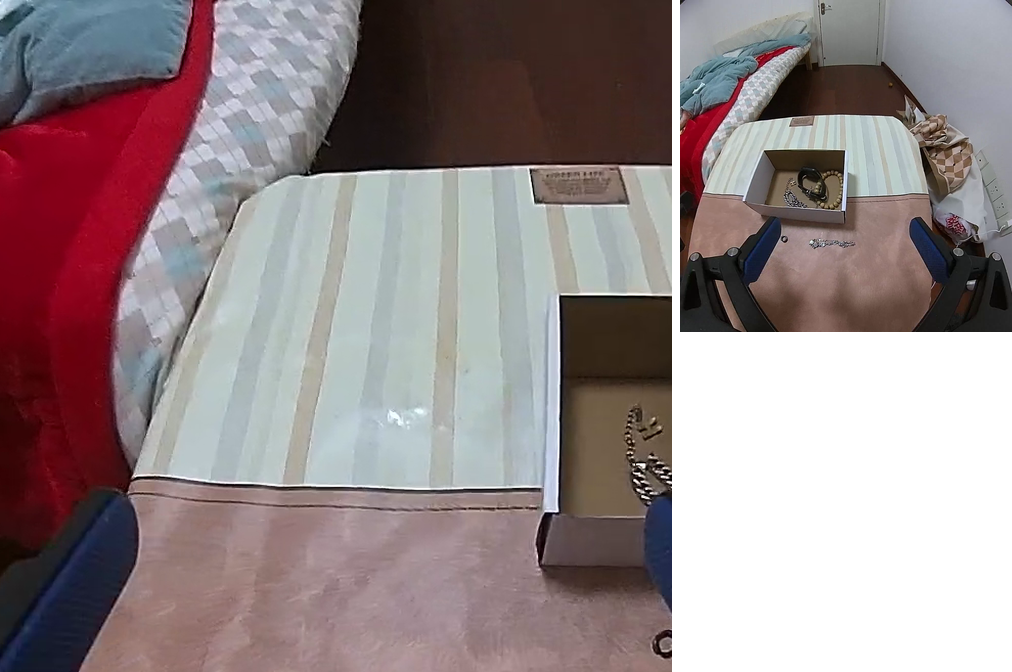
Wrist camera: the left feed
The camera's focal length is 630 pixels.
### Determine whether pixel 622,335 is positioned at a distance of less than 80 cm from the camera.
yes

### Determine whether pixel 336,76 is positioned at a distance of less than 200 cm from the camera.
yes

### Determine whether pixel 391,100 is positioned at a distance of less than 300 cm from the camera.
yes

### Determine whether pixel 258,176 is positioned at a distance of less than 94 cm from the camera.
yes

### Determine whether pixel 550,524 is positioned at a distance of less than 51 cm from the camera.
yes

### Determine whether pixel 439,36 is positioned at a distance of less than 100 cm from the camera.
no

